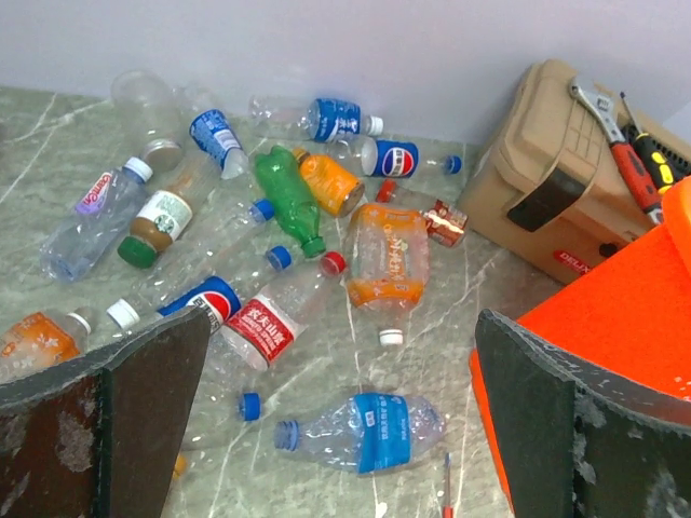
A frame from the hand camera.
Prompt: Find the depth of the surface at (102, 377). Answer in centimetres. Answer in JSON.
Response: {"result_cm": 9.1}

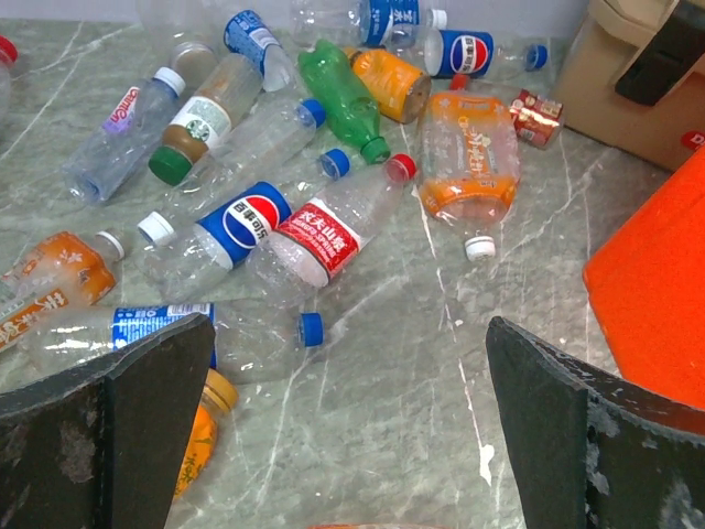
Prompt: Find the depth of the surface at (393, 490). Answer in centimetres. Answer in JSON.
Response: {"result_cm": 40.0}

